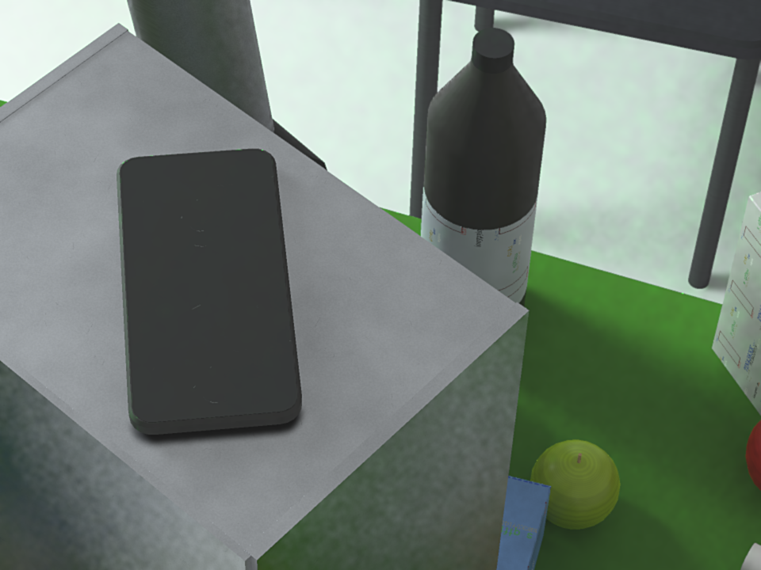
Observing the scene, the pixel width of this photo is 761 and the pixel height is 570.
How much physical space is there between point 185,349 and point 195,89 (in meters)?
0.164

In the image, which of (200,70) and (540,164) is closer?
(200,70)

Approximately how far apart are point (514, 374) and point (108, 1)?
2192mm

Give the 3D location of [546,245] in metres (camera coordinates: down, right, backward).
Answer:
(-0.052, 0.221, -2.815)

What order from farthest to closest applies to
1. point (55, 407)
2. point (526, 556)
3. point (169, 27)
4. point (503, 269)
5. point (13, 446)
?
point (503, 269)
point (526, 556)
point (169, 27)
point (13, 446)
point (55, 407)

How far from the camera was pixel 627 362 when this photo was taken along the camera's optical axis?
1710mm

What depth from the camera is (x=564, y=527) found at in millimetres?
1593

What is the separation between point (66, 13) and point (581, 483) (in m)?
1.702

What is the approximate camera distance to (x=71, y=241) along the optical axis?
0.974 meters

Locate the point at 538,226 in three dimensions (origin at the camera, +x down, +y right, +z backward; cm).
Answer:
(-7.9, 21.2, -283.6)

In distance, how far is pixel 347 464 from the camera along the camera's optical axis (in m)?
0.901

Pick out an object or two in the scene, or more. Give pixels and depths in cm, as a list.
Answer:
- bottle (485, 166): 153.5 cm

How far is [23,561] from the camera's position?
1.092m

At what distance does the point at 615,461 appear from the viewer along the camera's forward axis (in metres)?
1.651

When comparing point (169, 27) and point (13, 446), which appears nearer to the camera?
point (13, 446)

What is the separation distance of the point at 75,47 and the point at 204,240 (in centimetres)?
211.2

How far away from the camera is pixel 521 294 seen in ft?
5.551

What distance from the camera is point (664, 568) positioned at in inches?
62.72
